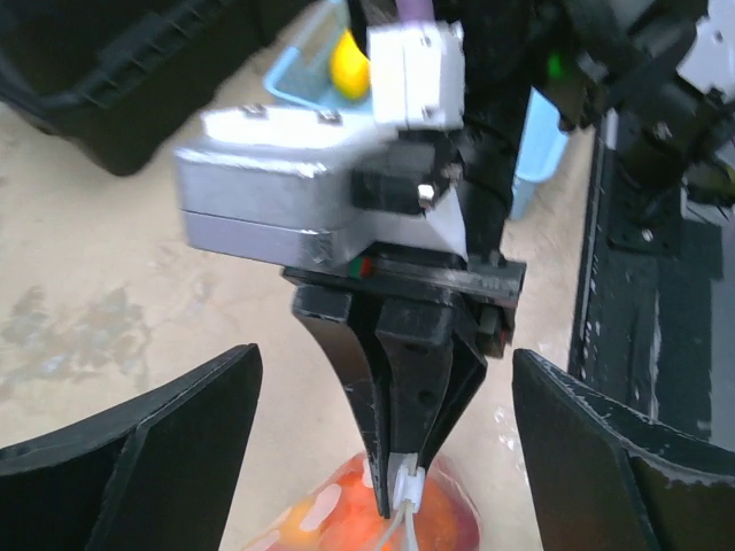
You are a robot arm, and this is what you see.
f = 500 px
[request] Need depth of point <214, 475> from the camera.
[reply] 11.6cm.
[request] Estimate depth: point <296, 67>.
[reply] 53.4cm.
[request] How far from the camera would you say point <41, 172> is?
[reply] 58.1cm.
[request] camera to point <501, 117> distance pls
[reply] 18.9cm.
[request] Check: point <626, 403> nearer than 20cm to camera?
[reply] No.
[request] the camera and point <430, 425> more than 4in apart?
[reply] Yes.
